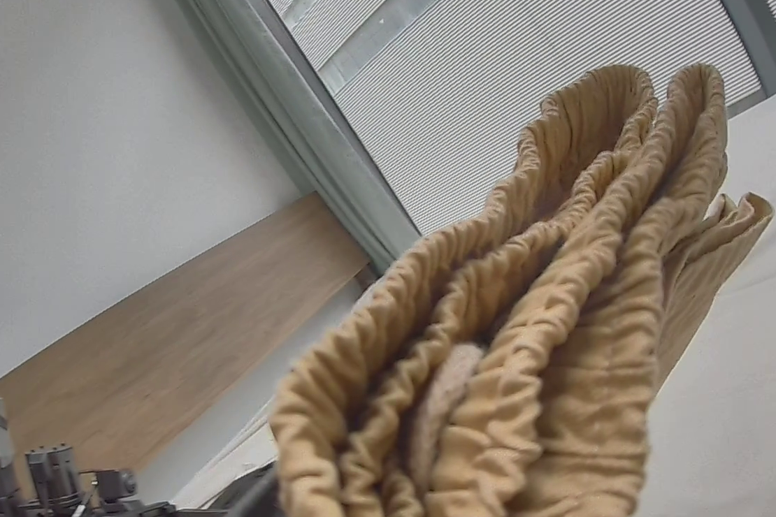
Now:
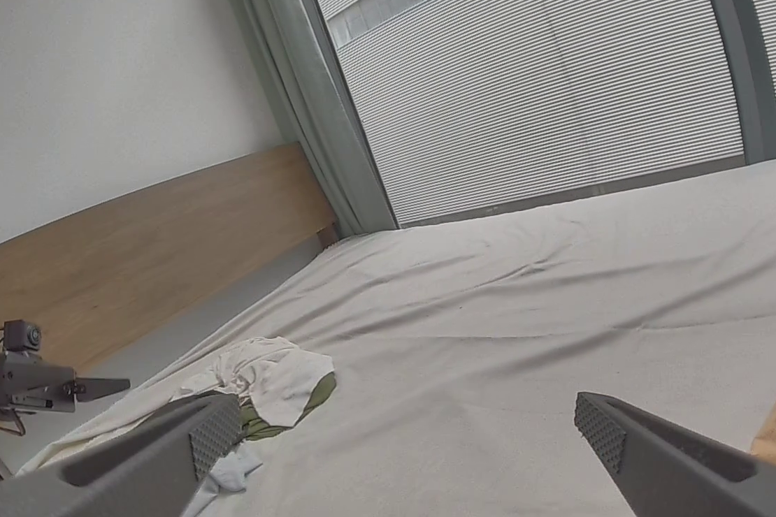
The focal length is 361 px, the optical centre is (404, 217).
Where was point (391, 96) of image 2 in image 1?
[396, 126]
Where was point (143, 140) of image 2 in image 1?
[164, 223]
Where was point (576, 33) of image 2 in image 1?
[561, 16]
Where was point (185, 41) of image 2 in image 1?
[184, 120]
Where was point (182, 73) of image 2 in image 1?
[188, 151]
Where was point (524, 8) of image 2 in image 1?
[504, 6]
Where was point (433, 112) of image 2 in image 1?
[441, 132]
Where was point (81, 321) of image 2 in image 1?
[135, 413]
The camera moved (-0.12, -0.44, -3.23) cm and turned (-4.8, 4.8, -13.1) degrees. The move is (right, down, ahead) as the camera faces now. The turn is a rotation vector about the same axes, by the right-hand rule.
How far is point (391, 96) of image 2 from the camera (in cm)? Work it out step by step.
Match in image 1: (396, 126)
Lens distortion: small
With the camera's turn undone = (396, 126) rotated by (4.8, -4.8, 13.1) degrees = (390, 90)
Parallax in y = 90 - 96 = -6 px, too small to triangulate
Depth by eye ~ 139.2 cm
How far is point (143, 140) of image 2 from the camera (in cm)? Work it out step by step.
Match in image 1: (164, 223)
Lens distortion: too large to triangulate
Depth by eye ~ 104.1 cm
